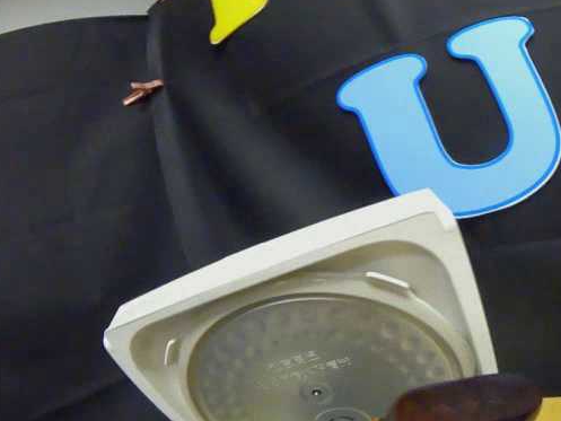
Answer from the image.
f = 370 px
What's the distance from my viewpoint to point (430, 270) (cm)?

18.0 centimeters

Depth reading at point (528, 291) (cm)?

42.7 centimeters

what is distance of point (377, 125) to the camera
Give it in cm.

55.6 centimeters

How much is the distance from point (404, 236) to point (430, 270) (cm)?

3.0 centimeters

Is point (251, 20) further back in the scene than point (301, 365)?

yes

